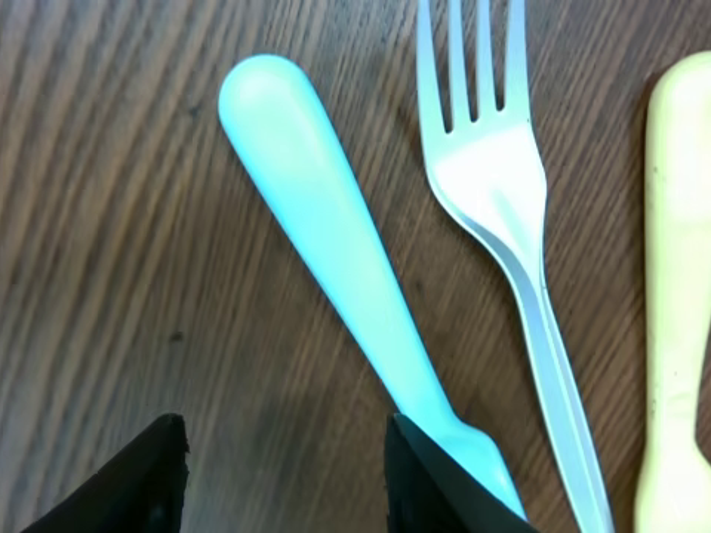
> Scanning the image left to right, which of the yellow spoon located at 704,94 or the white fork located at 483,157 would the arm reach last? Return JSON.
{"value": "the yellow spoon"}
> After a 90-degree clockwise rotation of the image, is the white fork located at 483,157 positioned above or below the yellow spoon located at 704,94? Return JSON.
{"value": "above"}
